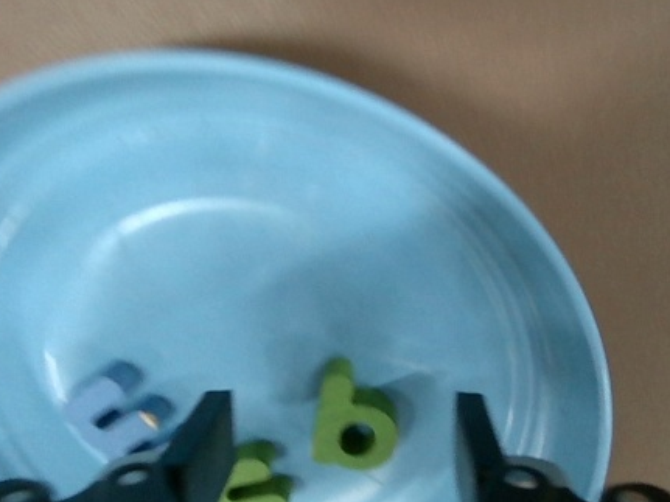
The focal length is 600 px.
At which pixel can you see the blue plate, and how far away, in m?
(268, 209), 0.158 m

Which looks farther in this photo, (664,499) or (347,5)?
(347,5)

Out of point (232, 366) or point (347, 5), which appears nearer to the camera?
point (347, 5)

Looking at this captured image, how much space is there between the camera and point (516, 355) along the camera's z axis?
15.9cm

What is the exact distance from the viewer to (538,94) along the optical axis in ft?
0.466

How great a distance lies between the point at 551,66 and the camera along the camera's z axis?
0.139m

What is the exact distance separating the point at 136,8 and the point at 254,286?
7.7 centimetres

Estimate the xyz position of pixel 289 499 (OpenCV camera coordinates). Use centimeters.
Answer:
(-1.4, 7.8, 19.6)

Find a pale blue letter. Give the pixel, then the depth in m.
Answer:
(114, 403), 0.183 m

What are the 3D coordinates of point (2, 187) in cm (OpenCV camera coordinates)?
(-8.5, -1.6, 15.9)

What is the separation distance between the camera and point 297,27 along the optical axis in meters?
0.143

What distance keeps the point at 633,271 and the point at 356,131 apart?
3.33 inches

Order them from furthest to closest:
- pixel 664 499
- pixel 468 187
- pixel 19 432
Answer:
pixel 19 432
pixel 468 187
pixel 664 499

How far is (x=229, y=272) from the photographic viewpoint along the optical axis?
0.167 meters

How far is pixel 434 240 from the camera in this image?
0.503ft

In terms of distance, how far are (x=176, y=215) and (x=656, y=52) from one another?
0.417ft

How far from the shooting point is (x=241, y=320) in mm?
173

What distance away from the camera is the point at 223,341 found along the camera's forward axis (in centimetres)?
17.6
